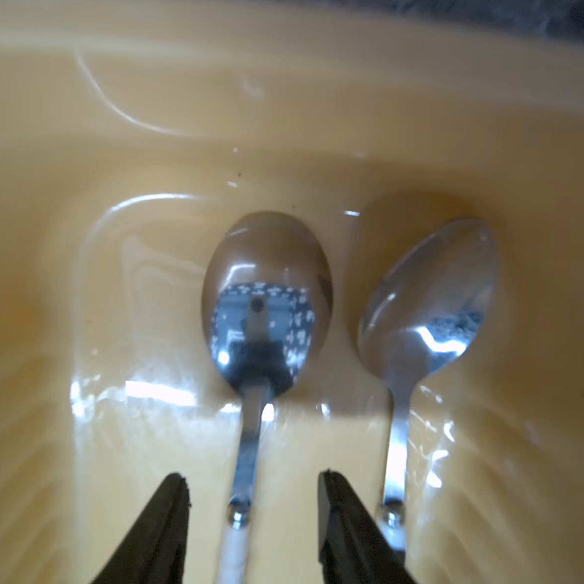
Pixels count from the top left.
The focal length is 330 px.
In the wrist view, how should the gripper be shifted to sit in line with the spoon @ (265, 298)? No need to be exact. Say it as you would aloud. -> zero centimetres to the right, five centimetres up
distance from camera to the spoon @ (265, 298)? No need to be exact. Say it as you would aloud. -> nine centimetres
